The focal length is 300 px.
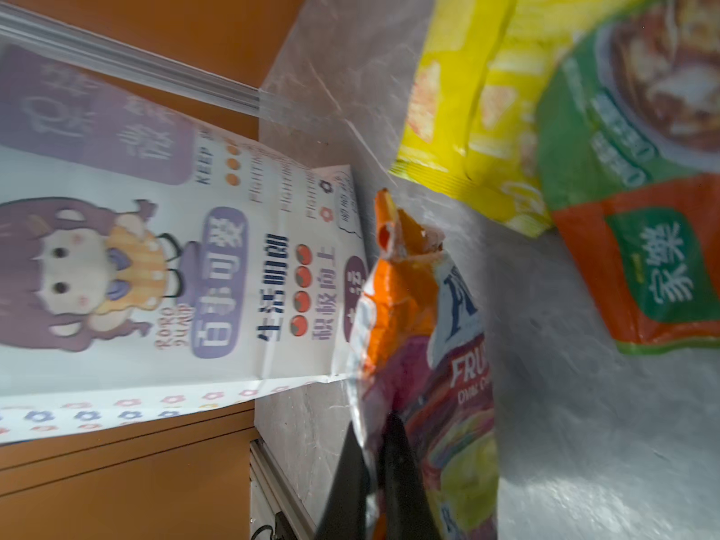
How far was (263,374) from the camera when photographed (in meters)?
0.224

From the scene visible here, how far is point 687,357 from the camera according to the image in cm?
11.2

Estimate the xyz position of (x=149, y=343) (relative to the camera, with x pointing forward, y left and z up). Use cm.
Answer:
(18.5, 12.3, -4.0)

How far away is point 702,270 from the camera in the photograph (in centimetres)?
10.2

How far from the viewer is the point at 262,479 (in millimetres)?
621

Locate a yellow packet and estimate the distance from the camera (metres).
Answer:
[458, 116], 0.166 metres

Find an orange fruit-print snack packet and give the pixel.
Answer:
[411,299]

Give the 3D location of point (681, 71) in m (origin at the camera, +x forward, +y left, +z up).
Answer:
(0.103, -0.117, 0.068)

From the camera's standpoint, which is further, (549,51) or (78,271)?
(78,271)

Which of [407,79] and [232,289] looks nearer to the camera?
[232,289]

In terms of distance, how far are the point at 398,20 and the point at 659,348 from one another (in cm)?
30.0

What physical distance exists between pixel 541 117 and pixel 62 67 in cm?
25.4

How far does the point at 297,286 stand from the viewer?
0.228 meters

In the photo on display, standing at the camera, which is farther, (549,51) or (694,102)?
(549,51)

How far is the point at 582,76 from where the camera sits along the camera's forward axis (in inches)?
4.70

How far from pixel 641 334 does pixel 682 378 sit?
20mm

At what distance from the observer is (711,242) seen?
0.326ft

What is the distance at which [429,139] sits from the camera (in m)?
0.190

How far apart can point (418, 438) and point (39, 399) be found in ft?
0.669
